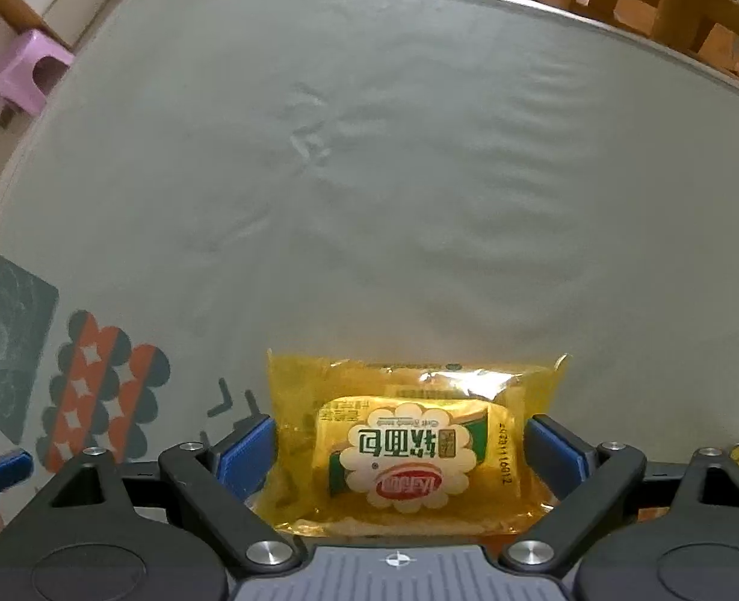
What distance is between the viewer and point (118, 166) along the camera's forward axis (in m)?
0.241

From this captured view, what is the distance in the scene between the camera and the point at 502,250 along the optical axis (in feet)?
0.658

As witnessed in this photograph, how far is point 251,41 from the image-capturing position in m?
0.268

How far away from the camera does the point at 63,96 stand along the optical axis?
0.915ft

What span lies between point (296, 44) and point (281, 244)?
0.153 m

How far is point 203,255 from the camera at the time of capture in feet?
0.699

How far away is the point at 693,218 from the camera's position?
0.198m

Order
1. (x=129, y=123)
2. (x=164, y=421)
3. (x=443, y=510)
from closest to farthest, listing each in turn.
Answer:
(x=443, y=510) → (x=164, y=421) → (x=129, y=123)

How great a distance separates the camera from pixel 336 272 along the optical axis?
0.204 metres

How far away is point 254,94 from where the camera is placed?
0.813 feet

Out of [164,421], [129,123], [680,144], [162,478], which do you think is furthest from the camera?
[129,123]

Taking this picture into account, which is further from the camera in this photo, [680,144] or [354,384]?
[680,144]

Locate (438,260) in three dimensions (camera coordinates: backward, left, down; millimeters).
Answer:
(-201, -31, -18)

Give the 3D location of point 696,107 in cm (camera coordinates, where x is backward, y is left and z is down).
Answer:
(-22.6, -22.2, -13.7)

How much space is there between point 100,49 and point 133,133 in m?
0.148

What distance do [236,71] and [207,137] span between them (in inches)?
2.30

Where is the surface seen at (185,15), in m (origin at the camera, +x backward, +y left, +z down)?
(-0.294, 0.158, -0.236)

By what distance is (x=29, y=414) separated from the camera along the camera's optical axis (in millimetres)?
193

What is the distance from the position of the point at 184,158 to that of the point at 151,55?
0.131m

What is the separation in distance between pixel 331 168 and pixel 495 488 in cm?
17.2

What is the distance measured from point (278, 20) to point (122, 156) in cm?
14.6

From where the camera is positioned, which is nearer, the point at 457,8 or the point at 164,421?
the point at 164,421
